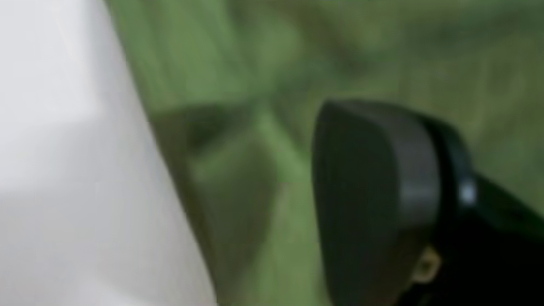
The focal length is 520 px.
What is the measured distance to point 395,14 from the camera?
0.140 metres

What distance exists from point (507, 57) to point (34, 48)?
0.129 metres

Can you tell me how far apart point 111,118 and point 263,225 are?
5.7 centimetres

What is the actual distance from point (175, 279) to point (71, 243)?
0.125 feet

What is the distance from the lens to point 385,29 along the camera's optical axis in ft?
0.464

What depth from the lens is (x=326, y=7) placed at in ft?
0.458

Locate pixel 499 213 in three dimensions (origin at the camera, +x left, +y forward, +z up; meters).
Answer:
(-0.030, 0.077, -0.008)

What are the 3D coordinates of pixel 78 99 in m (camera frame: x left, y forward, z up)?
(0.059, 0.151, 0.017)

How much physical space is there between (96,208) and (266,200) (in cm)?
5.6

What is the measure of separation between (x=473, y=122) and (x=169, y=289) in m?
0.103

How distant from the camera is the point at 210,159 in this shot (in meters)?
0.152

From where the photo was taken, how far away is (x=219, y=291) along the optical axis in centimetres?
16.4

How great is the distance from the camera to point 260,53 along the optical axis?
143 millimetres

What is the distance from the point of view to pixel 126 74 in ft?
0.483

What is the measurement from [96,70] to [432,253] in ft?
0.358

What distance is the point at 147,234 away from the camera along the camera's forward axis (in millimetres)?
163

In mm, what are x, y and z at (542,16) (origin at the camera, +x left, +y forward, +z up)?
(-63, 139, 33)

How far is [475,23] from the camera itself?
140 millimetres
